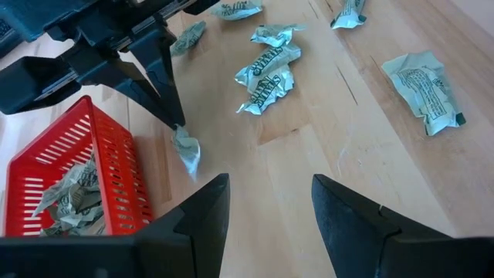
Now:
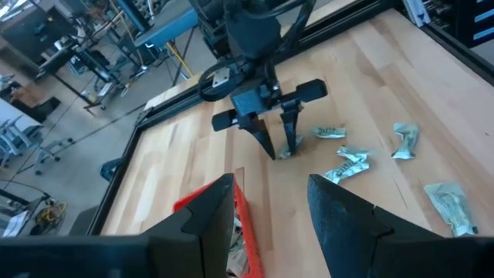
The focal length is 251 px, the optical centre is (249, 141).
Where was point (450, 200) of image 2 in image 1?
[422, 78]
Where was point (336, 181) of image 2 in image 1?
[252, 82]
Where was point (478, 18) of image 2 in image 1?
out of view
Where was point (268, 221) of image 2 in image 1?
[162, 160]
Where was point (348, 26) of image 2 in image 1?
out of view
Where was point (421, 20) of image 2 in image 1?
out of view
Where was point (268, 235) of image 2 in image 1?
[164, 181]
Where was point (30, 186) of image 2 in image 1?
out of view
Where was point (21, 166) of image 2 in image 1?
out of view
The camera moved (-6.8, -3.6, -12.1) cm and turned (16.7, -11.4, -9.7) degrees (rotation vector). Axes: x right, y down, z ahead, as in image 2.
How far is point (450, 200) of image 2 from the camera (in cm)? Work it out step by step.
In image 1: (422, 78)
Lens distortion: small
With the camera's turn undone = (422, 78) rotated by (-16.7, 11.4, 9.7) degrees = (509, 187)
Shift in x = 509 - 450 = 59 px
Pixels from centre = 509 - 249 = 260 px
Depth = (focal length × move right - pixels from centre × move ahead) / shift = (251 × (-6.8) - 260 × (-12.1)) / 59 = (-1706.8 - (-3146)) / 59 = 1439.2 / 59 = 24.4 cm
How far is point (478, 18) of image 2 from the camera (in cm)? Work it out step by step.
In image 1: out of view, so can't triangulate
Estimated depth ≈ 53.4 cm
